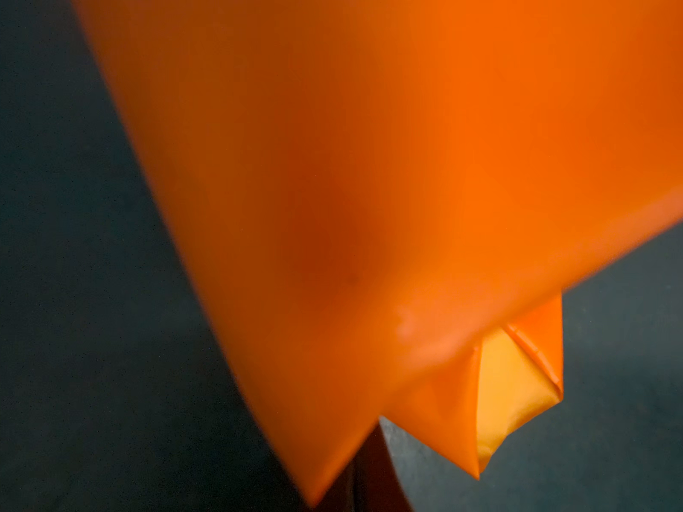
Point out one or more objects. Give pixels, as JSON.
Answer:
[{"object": "paper", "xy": [389, 177]}]

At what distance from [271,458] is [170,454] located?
0.090ft

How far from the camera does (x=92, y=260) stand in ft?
0.262

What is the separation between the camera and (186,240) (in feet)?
0.281

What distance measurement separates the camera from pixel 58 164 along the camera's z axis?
3.12 inches

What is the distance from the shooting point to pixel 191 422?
0.084 meters

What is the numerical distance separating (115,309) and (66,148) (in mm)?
43

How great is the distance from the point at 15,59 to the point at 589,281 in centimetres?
22.2

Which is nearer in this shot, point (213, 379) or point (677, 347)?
point (213, 379)

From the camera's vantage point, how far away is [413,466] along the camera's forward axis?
0.332ft

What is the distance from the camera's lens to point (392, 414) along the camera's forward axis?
95 millimetres

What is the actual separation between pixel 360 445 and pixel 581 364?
118mm

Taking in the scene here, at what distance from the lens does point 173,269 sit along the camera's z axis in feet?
0.279

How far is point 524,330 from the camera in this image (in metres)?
0.114

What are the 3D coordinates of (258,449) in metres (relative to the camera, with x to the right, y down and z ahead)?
(-0.025, 0.054, 0.088)

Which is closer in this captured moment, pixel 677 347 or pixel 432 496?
pixel 432 496

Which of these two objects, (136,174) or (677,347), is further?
(677,347)

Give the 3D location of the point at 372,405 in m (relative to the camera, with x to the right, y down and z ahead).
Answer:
(0.010, 0.043, 0.090)
